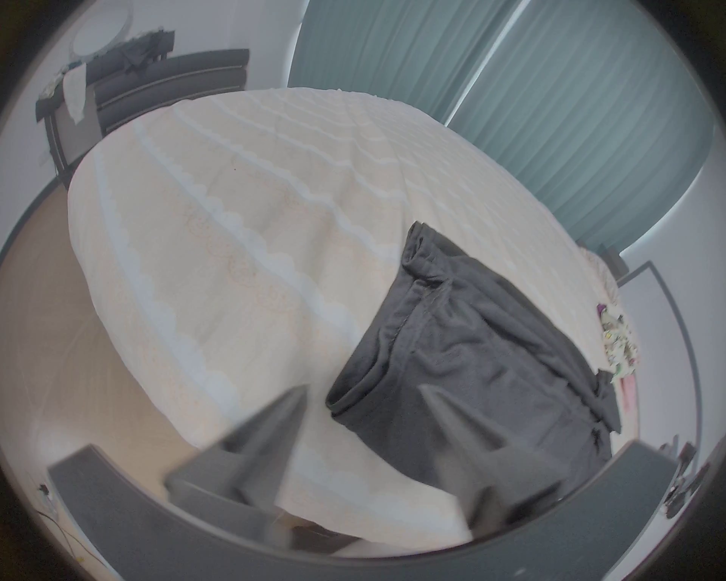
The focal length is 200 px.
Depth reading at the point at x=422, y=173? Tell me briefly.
Depth: 29.0 cm.
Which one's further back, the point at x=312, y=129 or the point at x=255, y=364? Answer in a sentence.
The farther one is the point at x=312, y=129.
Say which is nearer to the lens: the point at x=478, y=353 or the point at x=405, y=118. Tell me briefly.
Looks like the point at x=478, y=353.
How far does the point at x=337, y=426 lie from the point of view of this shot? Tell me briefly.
Estimated at 9.0 cm.
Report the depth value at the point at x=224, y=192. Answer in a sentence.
That's 13.7 cm.
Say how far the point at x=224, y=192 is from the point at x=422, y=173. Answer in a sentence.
It's about 29.0 cm.
